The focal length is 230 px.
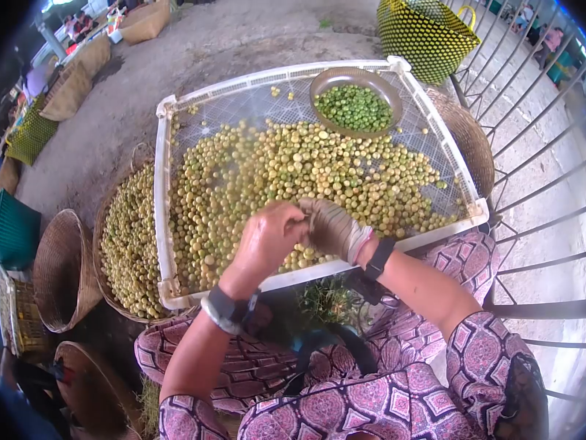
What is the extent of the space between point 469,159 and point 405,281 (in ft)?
2.829

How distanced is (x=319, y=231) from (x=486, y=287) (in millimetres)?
342

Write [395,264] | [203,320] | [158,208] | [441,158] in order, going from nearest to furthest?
[203,320] < [395,264] < [158,208] < [441,158]

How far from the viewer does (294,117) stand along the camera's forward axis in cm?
55.9

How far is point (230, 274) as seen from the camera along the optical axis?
284 mm

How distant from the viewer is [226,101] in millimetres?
586

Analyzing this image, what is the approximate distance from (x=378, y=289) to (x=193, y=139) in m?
0.577

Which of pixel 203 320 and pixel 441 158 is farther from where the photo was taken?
pixel 441 158

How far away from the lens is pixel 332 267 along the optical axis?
418 mm

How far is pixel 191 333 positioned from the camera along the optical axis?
0.246m

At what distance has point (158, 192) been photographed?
1.552 ft

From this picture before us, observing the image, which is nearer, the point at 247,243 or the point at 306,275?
the point at 247,243

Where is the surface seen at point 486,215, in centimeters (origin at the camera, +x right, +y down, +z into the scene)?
(49.8, -2.0, 41.9)

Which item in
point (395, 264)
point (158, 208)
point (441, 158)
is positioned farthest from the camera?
point (441, 158)

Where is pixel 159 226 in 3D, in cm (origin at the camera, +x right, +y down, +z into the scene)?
(-30.6, 1.2, 45.1)

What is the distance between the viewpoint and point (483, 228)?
20.55 inches

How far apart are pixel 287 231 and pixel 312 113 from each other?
1.292 feet

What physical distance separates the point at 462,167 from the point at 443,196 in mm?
106

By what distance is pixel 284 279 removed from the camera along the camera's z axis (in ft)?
1.348

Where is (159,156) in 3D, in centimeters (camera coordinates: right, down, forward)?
(-34.9, -16.9, 49.7)

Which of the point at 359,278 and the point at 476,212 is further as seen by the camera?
the point at 476,212

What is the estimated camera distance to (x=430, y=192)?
495mm

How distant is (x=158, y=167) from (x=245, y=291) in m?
0.423
